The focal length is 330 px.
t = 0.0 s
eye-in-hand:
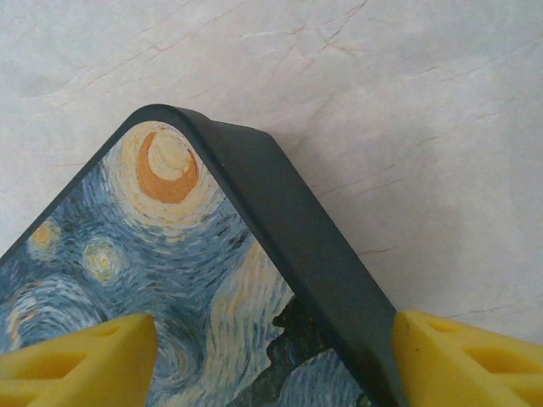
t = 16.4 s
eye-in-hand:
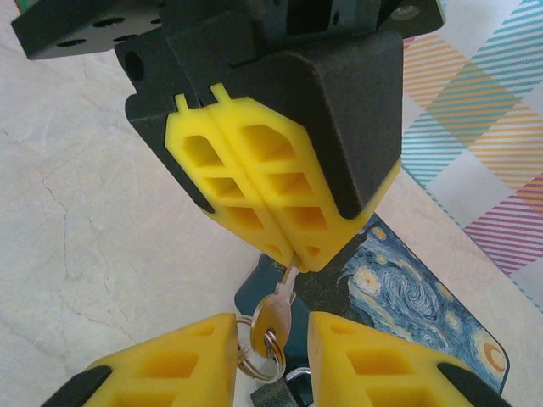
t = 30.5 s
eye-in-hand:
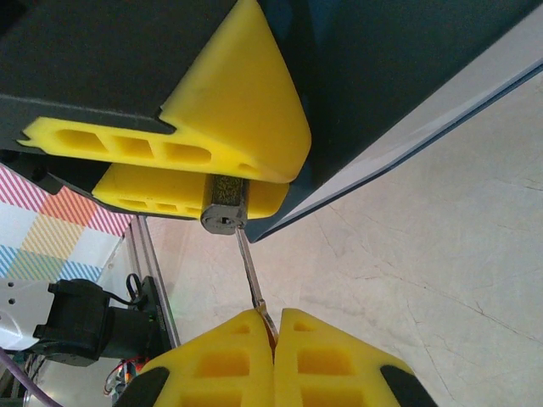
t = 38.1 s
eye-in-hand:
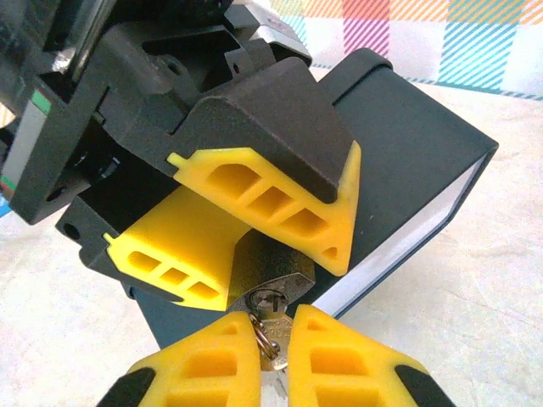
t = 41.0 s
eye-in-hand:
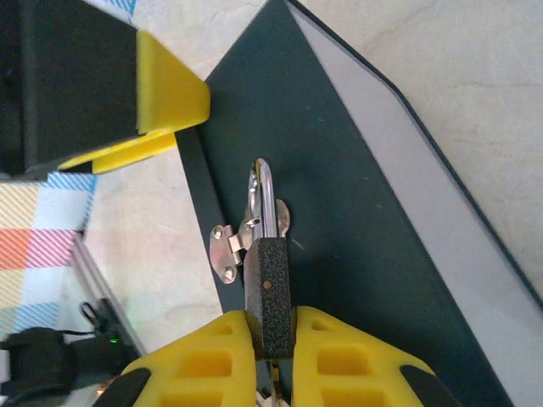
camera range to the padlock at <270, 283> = 8.2 cm
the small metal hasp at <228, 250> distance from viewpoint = 12.5 cm
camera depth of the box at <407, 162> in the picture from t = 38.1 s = 12.9 cm
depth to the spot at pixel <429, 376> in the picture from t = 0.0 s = 7.3 cm
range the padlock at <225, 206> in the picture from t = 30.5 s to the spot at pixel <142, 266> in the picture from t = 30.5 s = 54.1 cm
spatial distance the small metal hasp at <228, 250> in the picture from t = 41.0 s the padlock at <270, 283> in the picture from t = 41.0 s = 4.6 cm
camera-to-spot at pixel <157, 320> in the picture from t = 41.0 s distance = 41.8 cm
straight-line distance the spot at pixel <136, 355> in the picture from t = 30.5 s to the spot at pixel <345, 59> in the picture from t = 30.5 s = 45.0 cm
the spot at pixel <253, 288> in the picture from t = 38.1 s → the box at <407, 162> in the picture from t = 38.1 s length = 7.8 cm
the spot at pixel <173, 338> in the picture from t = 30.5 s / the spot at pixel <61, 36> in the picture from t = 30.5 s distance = 42.6 cm
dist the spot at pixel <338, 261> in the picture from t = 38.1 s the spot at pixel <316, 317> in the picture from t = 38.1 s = 2.0 cm
